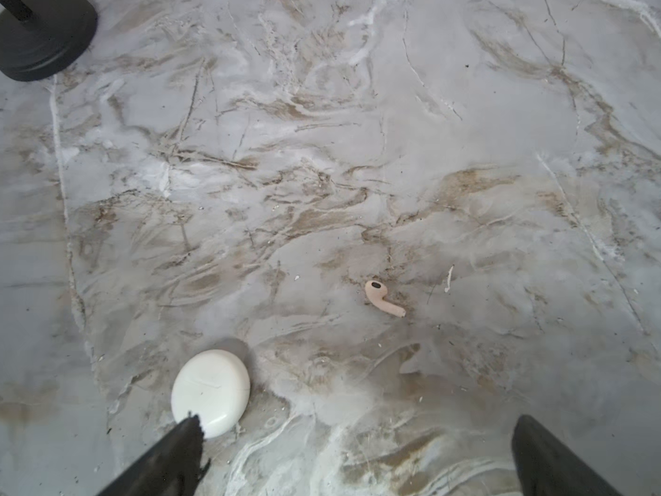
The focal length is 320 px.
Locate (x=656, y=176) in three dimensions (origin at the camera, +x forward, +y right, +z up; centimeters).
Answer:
(21.1, 23.8, 4.9)

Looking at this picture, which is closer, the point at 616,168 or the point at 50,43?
the point at 616,168

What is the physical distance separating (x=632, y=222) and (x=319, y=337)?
0.765 ft

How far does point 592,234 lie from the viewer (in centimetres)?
20.8

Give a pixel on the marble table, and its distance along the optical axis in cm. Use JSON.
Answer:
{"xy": [549, 120], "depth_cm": 24.1}

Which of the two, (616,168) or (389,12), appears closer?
(616,168)

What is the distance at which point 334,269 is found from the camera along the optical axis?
23.6 cm

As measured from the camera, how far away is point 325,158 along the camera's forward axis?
0.269 m

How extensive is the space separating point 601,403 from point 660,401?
34mm

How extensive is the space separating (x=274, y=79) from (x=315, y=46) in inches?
2.02

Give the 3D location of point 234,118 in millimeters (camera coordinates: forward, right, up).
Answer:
(301, -86, 111)

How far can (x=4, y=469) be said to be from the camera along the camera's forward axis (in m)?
0.238

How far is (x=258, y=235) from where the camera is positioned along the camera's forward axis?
0.844 feet

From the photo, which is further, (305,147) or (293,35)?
(293,35)

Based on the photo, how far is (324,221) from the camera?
0.250m

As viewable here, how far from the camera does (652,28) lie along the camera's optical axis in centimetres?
25.0

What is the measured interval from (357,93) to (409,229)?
0.428 ft

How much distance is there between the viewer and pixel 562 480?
0.067 m
